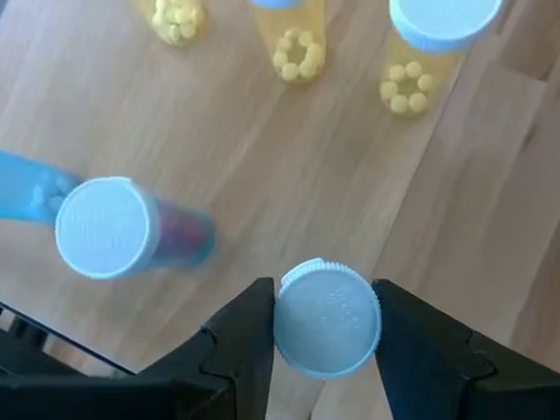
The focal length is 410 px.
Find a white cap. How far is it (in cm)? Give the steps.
Position in the image: (328, 314)
Edges: (327, 261), (327, 378)
Size in the image = 378 - 261 = 117 px
True size ≈ 2.7 cm
Depth = focal length · true size / size in the image = 410 · 2.7 / 117 = 9.5 cm
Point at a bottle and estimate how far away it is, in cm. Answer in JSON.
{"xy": [291, 19], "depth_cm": 12.4}
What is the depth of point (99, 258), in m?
0.101
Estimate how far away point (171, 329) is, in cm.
16.2
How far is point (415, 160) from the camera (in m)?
0.155
